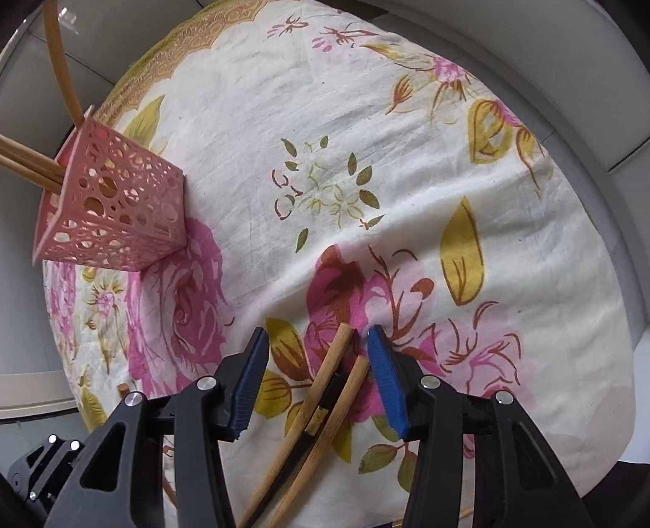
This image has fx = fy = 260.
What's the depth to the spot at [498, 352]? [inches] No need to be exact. 4 inches.
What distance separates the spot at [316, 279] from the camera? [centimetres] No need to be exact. 13 centimetres.
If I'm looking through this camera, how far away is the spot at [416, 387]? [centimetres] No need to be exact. 7 centimetres.
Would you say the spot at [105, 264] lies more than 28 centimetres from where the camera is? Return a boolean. False
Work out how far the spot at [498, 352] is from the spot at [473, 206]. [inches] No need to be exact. 3 inches.
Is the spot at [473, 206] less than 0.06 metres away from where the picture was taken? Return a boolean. False
